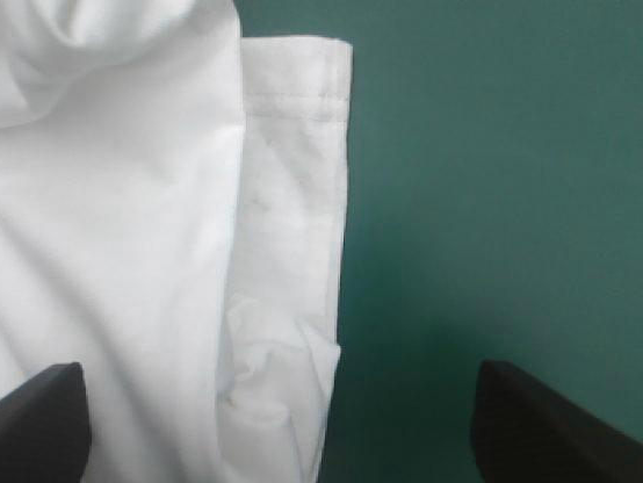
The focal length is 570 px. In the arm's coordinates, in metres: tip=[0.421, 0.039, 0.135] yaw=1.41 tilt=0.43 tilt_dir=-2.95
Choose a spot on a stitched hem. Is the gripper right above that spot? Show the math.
Stitched hem: pixel (295, 94)
Going straight down, the gripper lands at: (294, 376)
Error right in the image ≈ -0.003 m
Error up in the image ≈ 0.081 m
Image right, in the arm's axes = (cos(yaw), sin(yaw)) = (cos(1.41), sin(1.41)) = (0.160, 0.987)
Image up, in the arm's axes = (-sin(yaw), cos(yaw)) = (-0.987, 0.160)
Move = error right × image right + error up × image up = -0.003 × (0.160, 0.987) + 0.081 × (-0.987, 0.160) = (-0.080, 0.010) m
New position = tip + move = (0.421, 0.039) + (-0.080, 0.010) = (0.341, 0.049) m
Distance to move = √((-0.080)² + 0.010²) = 0.081 m
Lined up (within 0.02 m)? 0.081 ≥ 0.02, so no
